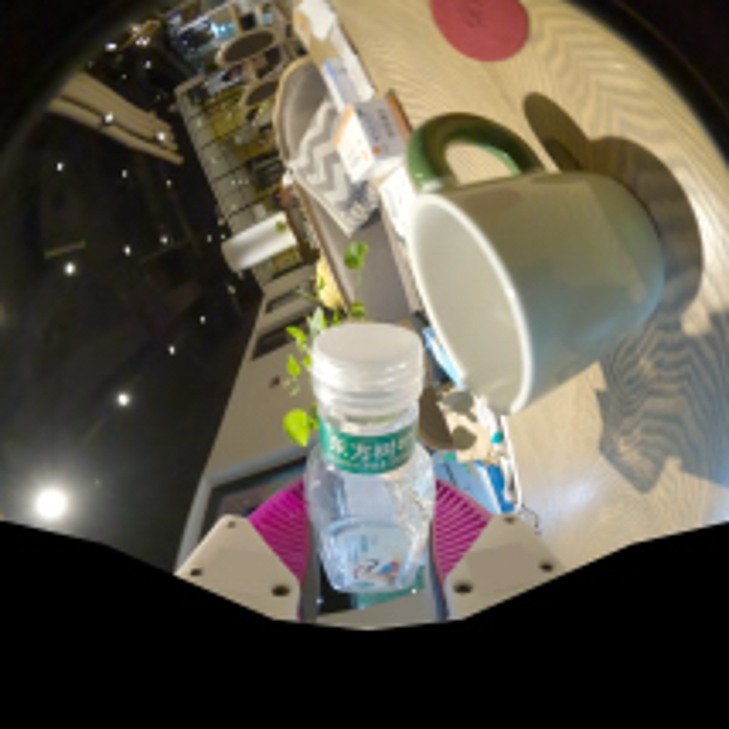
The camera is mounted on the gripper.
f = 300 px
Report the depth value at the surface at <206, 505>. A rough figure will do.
172 cm
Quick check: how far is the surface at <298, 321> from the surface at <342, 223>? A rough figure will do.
335 cm
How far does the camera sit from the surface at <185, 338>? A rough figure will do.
340 cm
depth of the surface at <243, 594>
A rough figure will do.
6 cm
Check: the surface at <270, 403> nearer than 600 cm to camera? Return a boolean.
true
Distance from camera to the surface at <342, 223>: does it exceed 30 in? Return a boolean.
true
